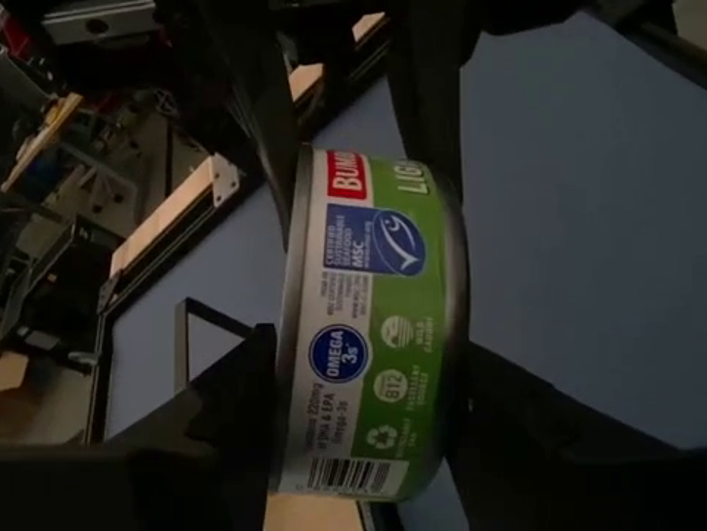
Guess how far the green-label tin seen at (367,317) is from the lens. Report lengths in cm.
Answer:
9.0 cm.
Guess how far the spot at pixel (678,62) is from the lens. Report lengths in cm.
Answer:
34.7 cm.
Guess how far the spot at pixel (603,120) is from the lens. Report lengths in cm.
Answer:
36.6 cm.
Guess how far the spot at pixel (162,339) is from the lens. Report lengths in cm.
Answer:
63.1 cm.
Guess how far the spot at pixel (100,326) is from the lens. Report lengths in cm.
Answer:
73.8 cm.
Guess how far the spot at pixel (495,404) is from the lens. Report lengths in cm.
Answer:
7.5 cm.
